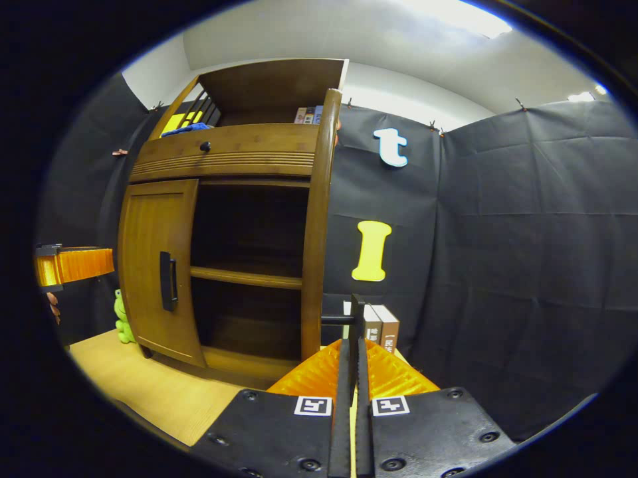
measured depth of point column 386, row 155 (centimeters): 100
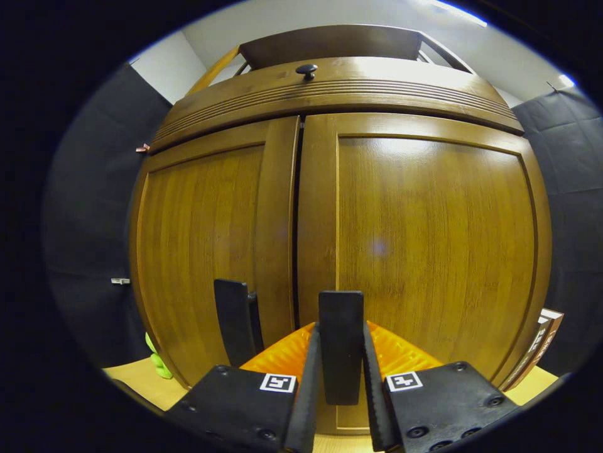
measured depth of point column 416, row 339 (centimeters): 13
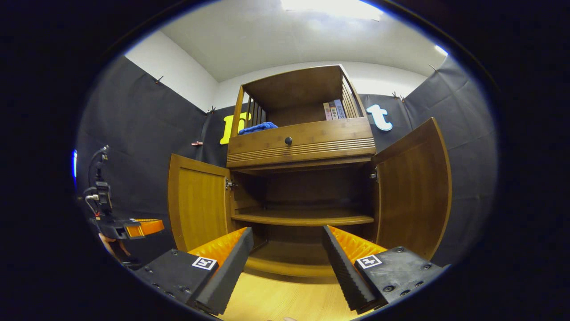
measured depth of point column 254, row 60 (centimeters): 160
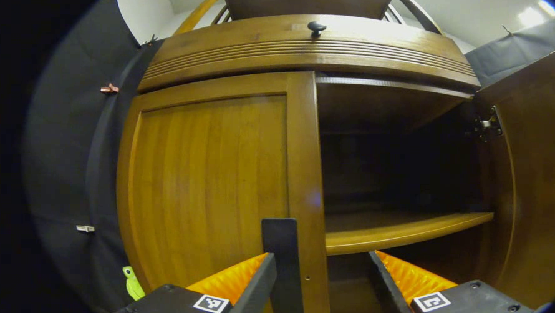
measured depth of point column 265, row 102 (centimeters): 21
